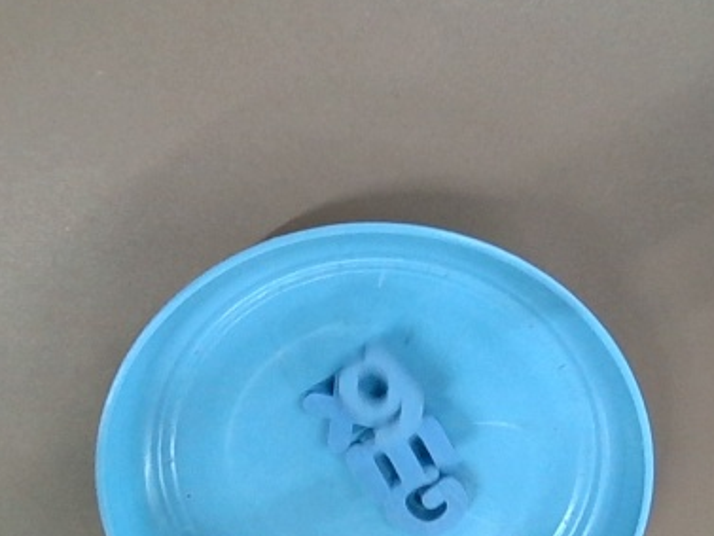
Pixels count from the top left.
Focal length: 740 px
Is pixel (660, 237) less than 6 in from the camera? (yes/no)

no

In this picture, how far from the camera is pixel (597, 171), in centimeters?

25.1 cm

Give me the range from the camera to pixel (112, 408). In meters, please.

0.253 m

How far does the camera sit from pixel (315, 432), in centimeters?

27.2 cm

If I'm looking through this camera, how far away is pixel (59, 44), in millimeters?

250 mm

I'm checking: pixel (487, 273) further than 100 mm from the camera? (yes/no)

yes

